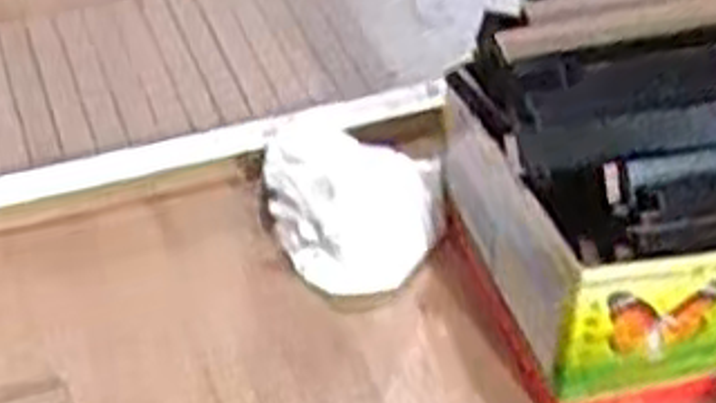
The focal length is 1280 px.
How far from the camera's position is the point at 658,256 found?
60.6 cm

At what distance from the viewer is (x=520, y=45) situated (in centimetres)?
67.6

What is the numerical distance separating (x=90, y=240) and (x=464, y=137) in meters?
0.23

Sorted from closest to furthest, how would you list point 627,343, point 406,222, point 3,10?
point 627,343 → point 406,222 → point 3,10

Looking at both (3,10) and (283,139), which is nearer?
(283,139)

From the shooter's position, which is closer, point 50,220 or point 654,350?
point 654,350

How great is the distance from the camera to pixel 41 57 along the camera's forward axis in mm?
967

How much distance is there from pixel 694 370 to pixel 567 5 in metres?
0.21

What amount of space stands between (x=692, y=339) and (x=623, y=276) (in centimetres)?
6.9

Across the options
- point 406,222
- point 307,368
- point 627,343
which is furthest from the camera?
point 406,222

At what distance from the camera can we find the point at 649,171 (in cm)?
63.7

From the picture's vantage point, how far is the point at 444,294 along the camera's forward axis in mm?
740

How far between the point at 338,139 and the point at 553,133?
0.641ft

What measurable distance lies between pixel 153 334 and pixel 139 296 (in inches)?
1.19

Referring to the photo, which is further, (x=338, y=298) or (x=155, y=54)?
(x=155, y=54)

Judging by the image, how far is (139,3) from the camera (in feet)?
3.23

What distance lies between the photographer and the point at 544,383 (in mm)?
658

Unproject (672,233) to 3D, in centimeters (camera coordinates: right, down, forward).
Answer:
(15.2, 1.6, 61.8)

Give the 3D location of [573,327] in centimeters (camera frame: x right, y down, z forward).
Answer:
(10.3, 6.1, 61.4)

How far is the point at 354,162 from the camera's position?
797 millimetres

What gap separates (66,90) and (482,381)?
17.85 inches

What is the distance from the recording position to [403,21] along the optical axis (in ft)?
3.34

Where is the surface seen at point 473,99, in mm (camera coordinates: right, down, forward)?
(63, -55, 697)
